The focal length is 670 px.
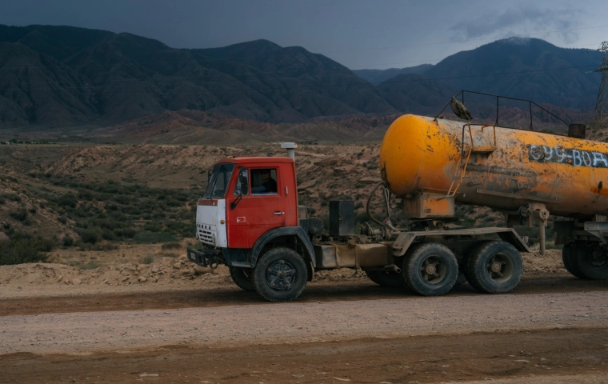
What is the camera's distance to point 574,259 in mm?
15422

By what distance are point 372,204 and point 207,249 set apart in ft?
83.9

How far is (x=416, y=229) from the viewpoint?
13.5 m

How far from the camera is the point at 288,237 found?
1241 cm

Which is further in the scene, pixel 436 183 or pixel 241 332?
pixel 436 183

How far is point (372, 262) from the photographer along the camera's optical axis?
1282 cm

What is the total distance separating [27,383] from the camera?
7477 mm

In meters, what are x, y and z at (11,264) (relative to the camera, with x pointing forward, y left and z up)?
(18.09, 7.92, -1.96)

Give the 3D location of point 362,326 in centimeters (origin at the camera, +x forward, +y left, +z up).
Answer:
(1012, -89, -203)

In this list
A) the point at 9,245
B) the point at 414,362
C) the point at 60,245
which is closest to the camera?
the point at 414,362

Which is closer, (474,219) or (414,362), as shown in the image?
(414,362)

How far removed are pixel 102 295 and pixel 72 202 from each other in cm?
2415

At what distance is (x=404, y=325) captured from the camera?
33.4ft

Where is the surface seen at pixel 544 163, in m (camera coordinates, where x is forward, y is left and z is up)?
(13.34, -4.80, 0.57)

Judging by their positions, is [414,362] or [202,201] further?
[202,201]

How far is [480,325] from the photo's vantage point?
1028 centimetres

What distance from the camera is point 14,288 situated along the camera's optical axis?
14.7 m

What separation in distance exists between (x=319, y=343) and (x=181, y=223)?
25221 mm

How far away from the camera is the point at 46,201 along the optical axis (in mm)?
33344

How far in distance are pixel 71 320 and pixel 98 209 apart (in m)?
27.6

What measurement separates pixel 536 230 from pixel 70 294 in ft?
52.8

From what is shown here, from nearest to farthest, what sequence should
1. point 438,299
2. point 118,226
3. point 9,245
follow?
point 438,299 < point 9,245 < point 118,226

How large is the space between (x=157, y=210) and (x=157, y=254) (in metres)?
17.3
